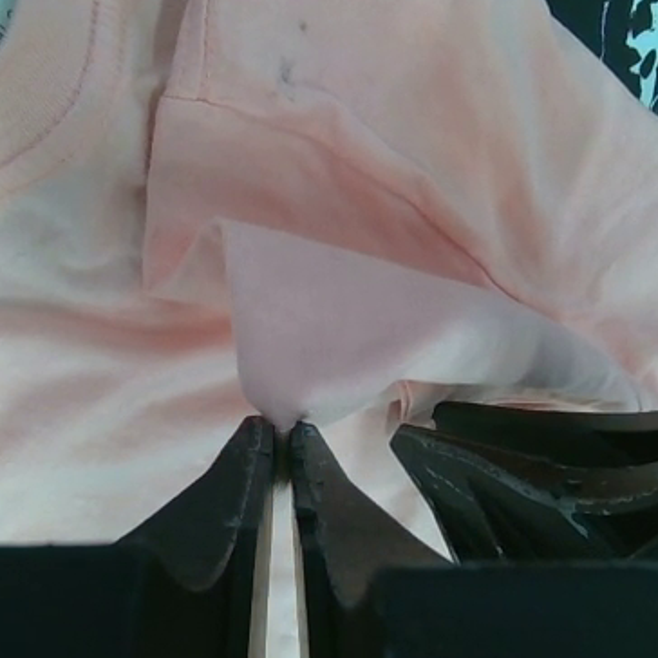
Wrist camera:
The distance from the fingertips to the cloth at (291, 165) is 9.2 centimetres.
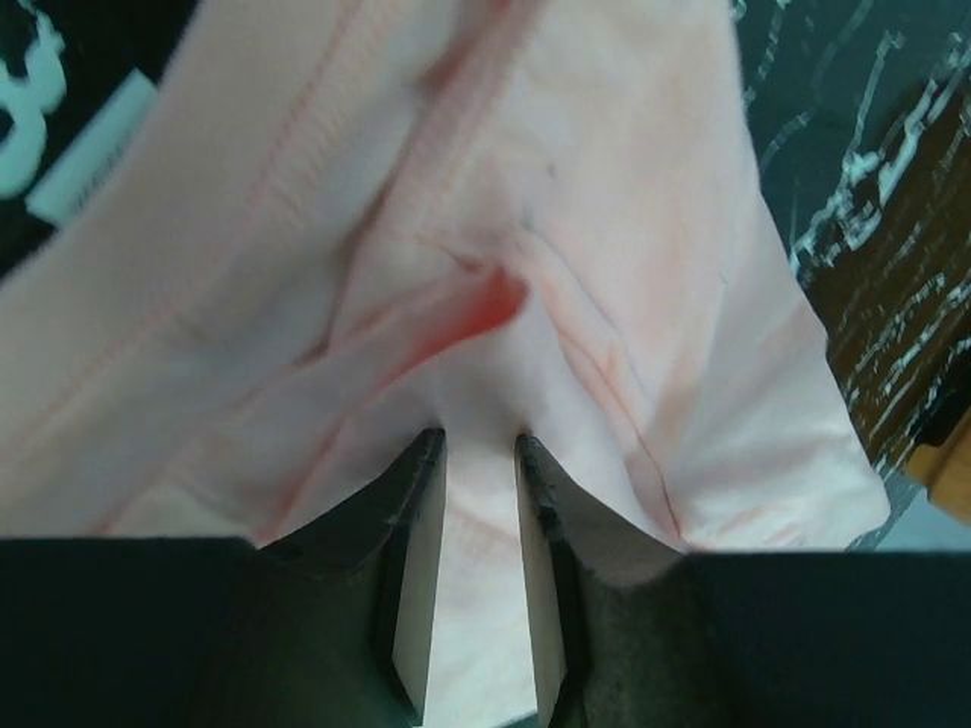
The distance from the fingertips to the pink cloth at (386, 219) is 6.2 centimetres.
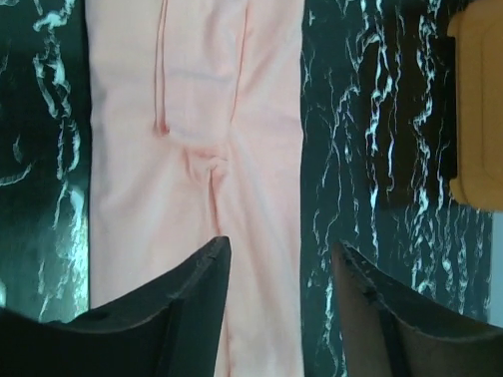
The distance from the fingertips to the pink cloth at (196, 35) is 27.0 centimetres.
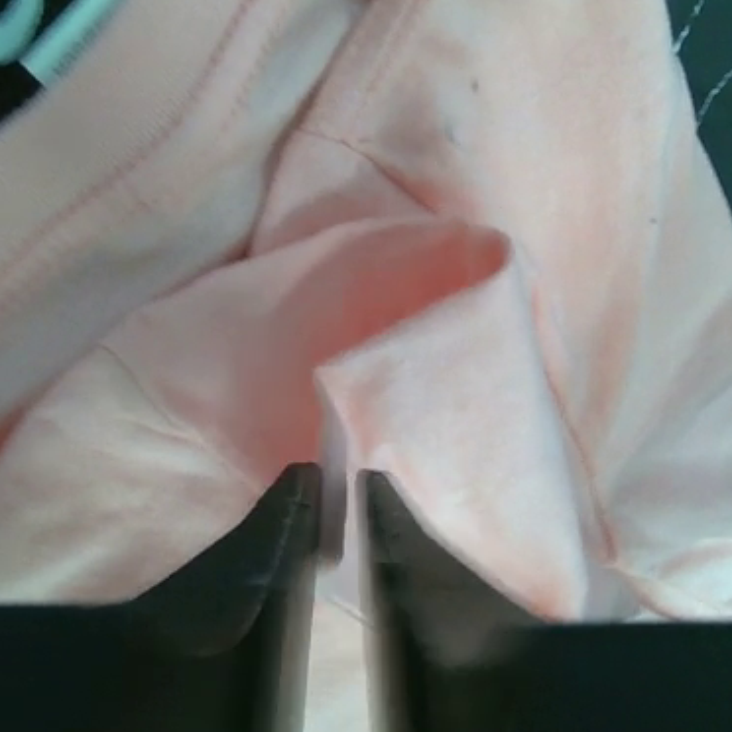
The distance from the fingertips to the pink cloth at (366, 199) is 6.5 centimetres.
